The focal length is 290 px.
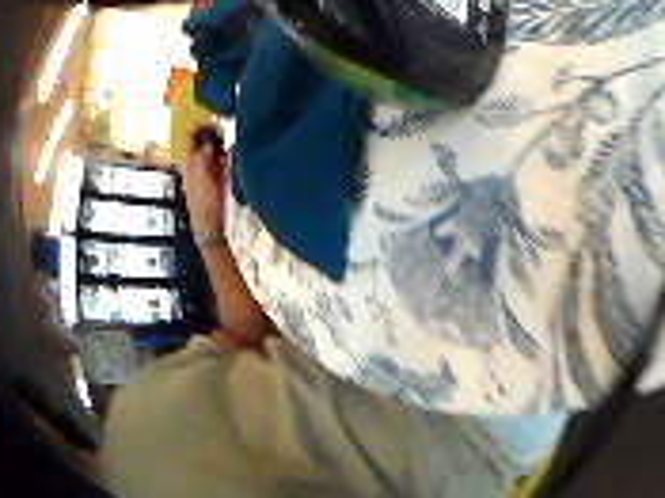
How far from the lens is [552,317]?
0.095 metres

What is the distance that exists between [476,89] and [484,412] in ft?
0.506

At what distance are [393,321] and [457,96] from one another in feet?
0.406

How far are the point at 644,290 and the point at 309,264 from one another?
18.8cm

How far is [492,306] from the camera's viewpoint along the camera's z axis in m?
0.117

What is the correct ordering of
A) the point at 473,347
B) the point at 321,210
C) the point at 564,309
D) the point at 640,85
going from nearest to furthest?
1. the point at 640,85
2. the point at 564,309
3. the point at 473,347
4. the point at 321,210

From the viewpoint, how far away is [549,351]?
0.098m

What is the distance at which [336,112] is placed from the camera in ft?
0.548

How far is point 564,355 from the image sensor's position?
0.093 meters

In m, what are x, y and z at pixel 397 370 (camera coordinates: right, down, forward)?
(0.033, 0.073, 0.173)

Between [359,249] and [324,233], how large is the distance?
0.089 ft

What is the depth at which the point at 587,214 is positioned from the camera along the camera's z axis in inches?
3.08

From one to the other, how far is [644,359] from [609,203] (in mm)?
62

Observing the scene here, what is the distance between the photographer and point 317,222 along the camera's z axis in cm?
19.7

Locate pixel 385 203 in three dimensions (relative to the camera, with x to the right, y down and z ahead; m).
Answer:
(0.029, -0.025, 0.161)

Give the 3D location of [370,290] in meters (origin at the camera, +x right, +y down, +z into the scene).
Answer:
(0.022, 0.025, 0.180)

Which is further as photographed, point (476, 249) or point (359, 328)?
point (359, 328)

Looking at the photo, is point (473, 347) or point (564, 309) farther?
point (473, 347)

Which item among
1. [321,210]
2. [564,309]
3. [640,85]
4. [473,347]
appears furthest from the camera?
[321,210]

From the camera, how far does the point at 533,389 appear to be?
106 millimetres

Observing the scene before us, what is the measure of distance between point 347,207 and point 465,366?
0.113 meters

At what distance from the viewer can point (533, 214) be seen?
0.312 feet
